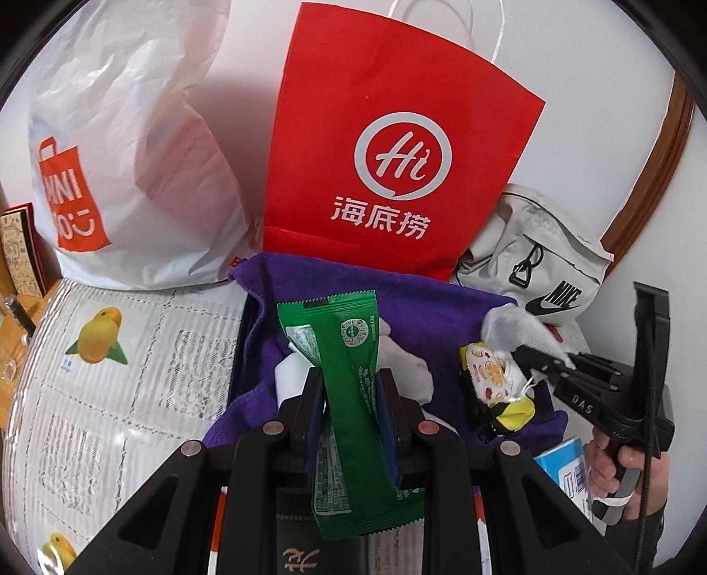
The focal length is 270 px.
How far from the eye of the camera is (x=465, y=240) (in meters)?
0.275

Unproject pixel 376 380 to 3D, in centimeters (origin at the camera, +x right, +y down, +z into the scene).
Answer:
(1.1, 3.1, 11.1)

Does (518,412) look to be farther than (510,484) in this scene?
Yes

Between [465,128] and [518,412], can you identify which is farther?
[518,412]

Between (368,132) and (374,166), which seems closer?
(368,132)

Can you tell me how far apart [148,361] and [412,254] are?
0.284 meters

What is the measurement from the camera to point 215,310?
241 millimetres

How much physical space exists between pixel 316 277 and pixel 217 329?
0.110 m

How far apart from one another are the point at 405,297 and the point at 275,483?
26.2 centimetres

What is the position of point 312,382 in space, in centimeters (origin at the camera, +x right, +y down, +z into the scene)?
(-1.5, 3.1, 10.7)

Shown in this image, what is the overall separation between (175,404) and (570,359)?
35.5cm

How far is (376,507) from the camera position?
0.259ft

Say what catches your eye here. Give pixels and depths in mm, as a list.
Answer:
- green sachet (349, 354): 130 mm

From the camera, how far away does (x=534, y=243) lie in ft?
0.945

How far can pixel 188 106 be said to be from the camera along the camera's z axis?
0.132 m

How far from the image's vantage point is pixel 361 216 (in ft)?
0.819

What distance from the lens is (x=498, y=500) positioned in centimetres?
5.0

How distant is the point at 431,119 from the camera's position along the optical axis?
0.175 m
